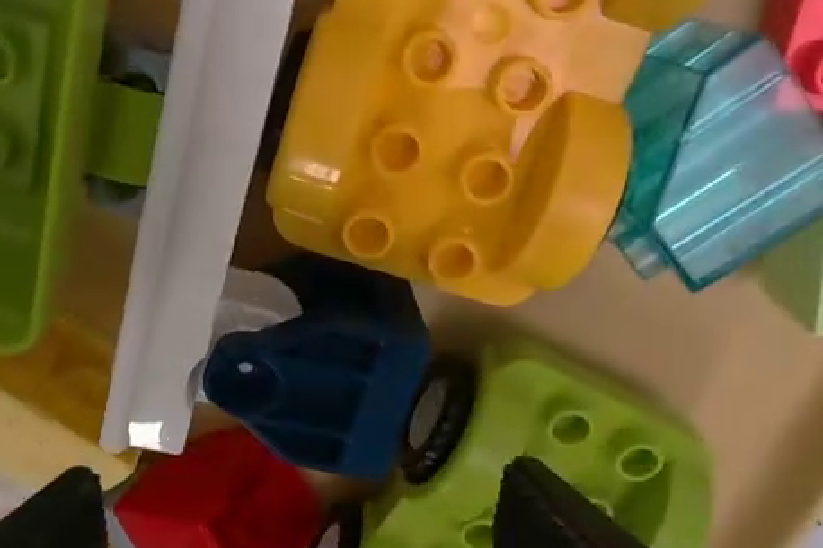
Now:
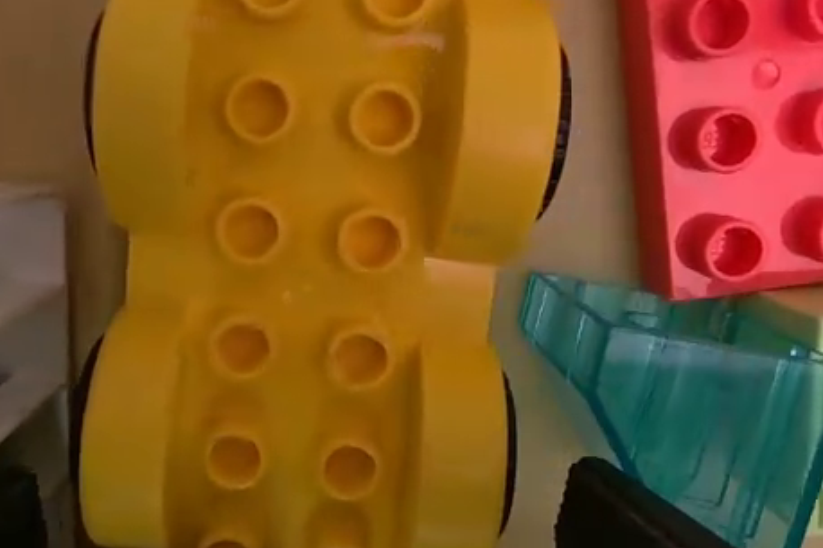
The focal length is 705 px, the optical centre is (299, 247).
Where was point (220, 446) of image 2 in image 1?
[388, 139]
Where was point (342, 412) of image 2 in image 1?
[494, 131]
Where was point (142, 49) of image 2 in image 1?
out of view
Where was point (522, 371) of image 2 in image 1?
hidden
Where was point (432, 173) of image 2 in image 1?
out of view
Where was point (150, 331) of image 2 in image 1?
[357, 28]
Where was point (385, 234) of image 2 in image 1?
out of view
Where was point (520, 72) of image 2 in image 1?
out of view
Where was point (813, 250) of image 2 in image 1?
out of view
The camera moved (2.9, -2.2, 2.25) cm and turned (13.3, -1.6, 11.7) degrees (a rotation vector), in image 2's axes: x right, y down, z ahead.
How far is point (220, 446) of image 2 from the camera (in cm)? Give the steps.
In image 1: (388, 139)
Lens distortion: small
Without the rotation = (388, 139) rotated by (-13.3, 1.6, -11.7) degrees = (400, 285)
Shift in x = 400 - 220 = 180 px
Pixels from centre = 400 - 299 = 101 px
Depth = (focal length × move right - pixels from centre × move ahead) / shift = (705 × 2.9 - 101 × 2.25) / 180 = (2044.5 - 227.25) / 180 = 1817.25 / 180 = 10.1 cm
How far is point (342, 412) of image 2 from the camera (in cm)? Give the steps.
In image 1: (494, 131)
Lens distortion: small
Without the rotation = (494, 131) rotated by (-13.3, 1.6, -11.7) degrees = (501, 256)
Shift in x = 501 - 342 = 159 px
Pixels from centre = 501 - 299 = 202 px
Depth = (focal length × move right - pixels from centre × move ahead) / shift = (705 × 2.9 - 202 × 2.25) / 159 = (2044.5 - 454.5) / 159 = 1590 / 159 = 10.0 cm
